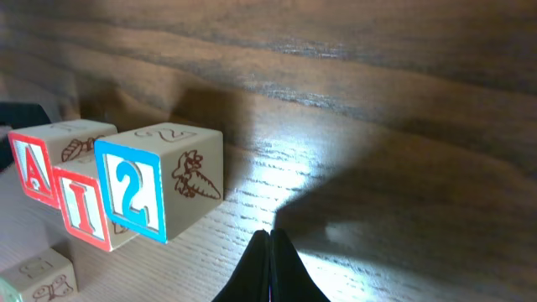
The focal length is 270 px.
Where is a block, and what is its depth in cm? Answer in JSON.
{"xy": [159, 159], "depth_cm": 7.4}
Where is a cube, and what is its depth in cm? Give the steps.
Pixel: (88, 223)
Opposite edges: (64, 163), (112, 250)
Apparent size = sqrt((112 - 64)**2 + (250 - 163)**2) = 99 px
True size ~ 3.8 cm
Distance = focal length * true size / apparent size = 270 * 3.8 / 99 = 10.4 cm
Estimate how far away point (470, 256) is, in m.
0.072
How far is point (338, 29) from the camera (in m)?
0.072
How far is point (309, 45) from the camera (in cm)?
7.7
